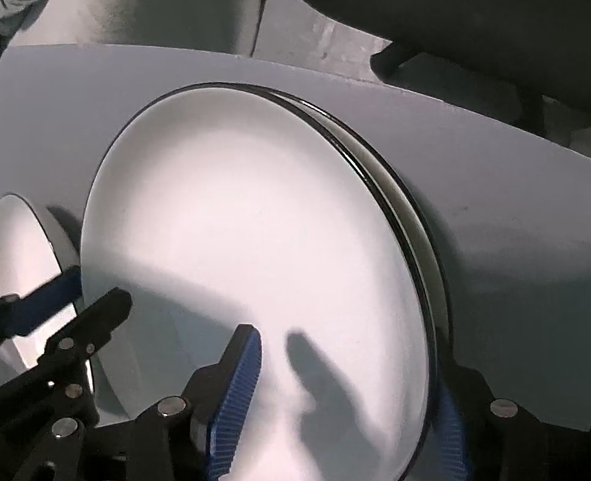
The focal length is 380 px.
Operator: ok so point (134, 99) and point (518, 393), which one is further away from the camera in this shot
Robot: point (134, 99)
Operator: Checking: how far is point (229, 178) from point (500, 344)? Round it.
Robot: about 12 centimetres
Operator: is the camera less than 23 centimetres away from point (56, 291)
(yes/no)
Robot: yes
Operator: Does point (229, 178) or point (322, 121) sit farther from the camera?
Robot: point (229, 178)
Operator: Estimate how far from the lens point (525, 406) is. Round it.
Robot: about 12 centimetres
